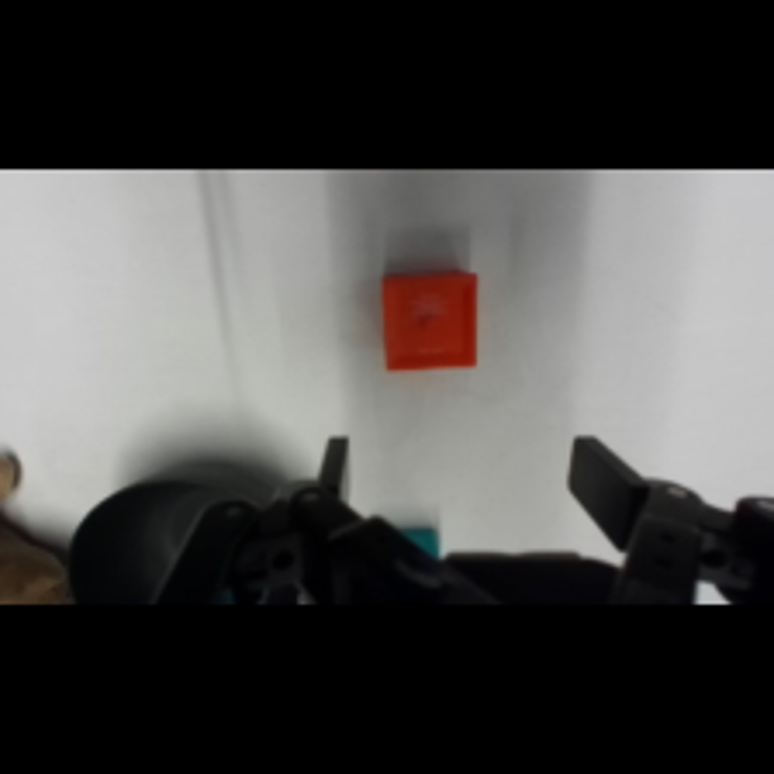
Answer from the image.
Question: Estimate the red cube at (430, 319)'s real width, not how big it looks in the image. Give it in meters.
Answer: My estimate is 0.053 meters.

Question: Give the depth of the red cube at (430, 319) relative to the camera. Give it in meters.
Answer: Roughly 0.249 meters from the viewpoint.

